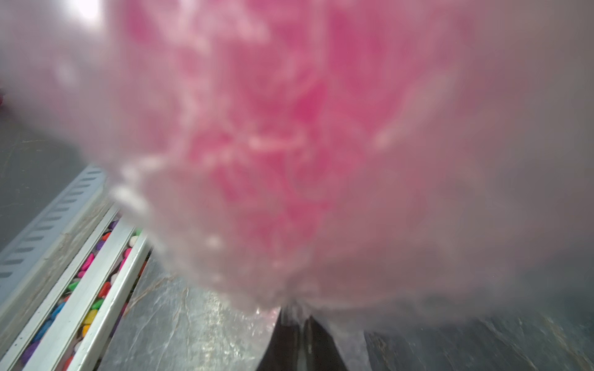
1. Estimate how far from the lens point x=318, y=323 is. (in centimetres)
Around 7 centimetres.
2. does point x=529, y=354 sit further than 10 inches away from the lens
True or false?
false
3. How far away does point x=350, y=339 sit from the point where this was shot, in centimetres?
Roughly 13 centimetres from the viewpoint.
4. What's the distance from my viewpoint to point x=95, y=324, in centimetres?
It's about 15 centimetres away.
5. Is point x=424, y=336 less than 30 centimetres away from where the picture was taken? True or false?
true
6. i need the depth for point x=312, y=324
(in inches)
Around 3 inches.
